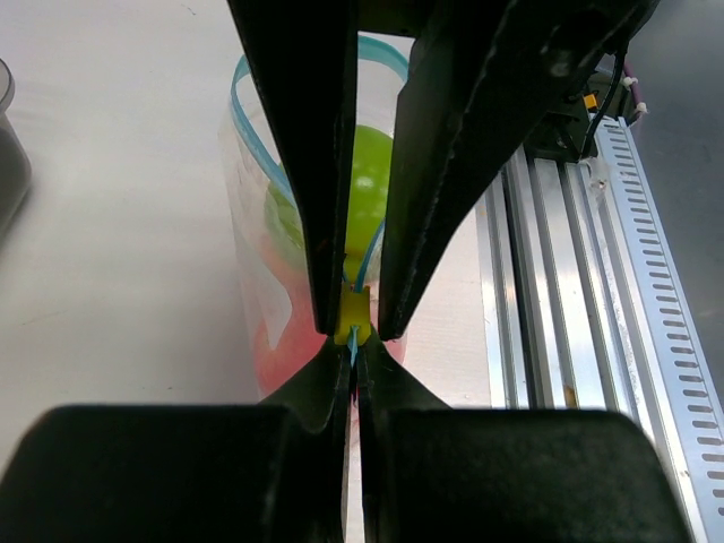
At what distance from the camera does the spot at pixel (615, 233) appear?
38.3cm
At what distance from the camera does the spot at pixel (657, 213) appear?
40.1cm
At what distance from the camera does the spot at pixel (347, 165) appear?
8.0cm
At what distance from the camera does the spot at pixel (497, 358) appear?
31.9cm
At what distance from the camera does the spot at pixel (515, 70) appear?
6.4cm
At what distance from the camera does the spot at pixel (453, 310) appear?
33.2cm
